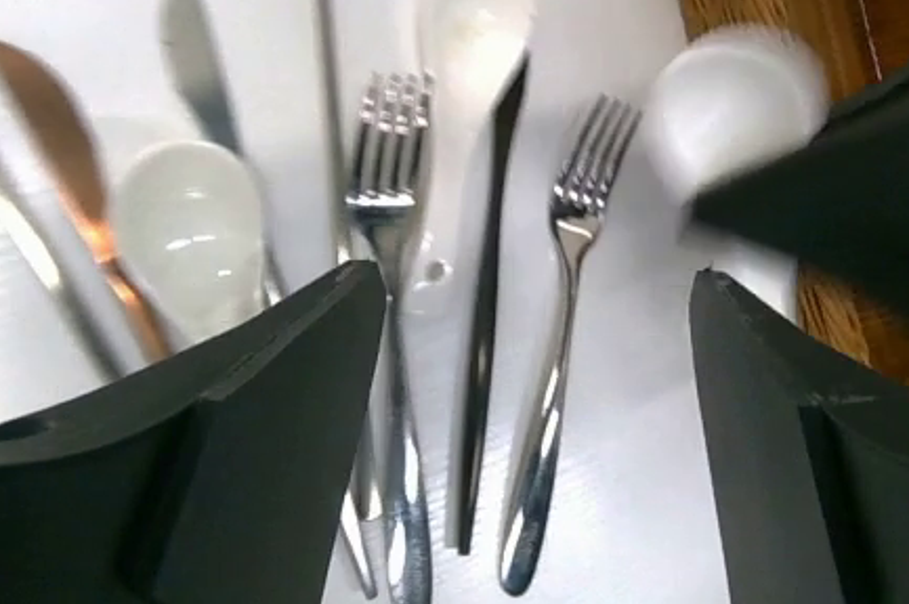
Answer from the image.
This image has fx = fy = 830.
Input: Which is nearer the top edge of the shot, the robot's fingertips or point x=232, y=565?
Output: The robot's fingertips
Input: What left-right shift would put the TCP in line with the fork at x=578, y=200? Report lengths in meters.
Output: Right: 0.011 meters
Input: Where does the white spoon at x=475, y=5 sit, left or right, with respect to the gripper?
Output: Left
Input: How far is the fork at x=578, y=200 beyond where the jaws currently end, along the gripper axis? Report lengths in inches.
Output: Roughly 5.1 inches
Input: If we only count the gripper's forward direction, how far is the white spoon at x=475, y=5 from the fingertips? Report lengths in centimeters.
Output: Roughly 16.5 centimeters
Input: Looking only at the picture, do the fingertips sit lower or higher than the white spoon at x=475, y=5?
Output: Lower
